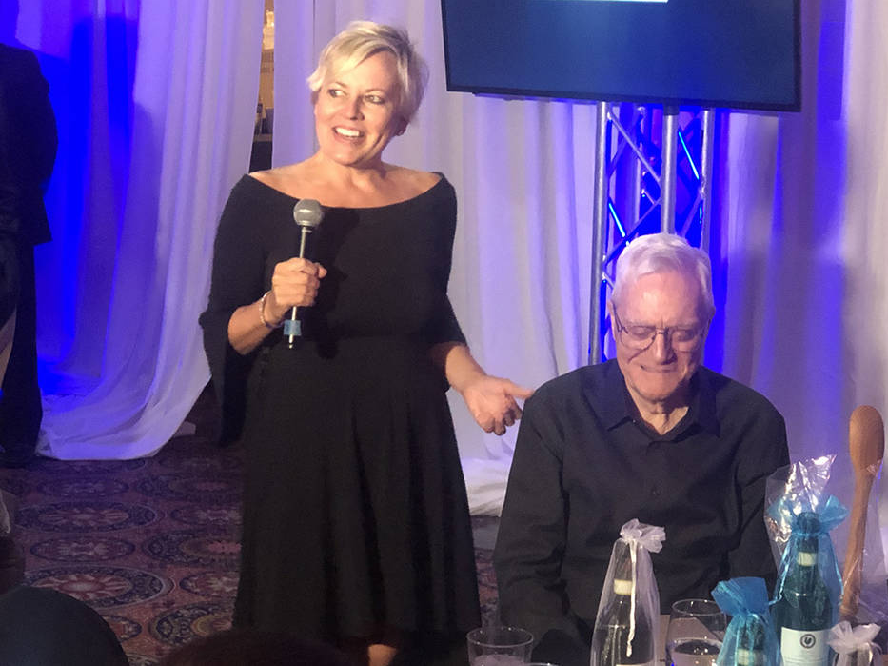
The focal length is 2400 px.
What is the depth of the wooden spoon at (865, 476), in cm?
346.2
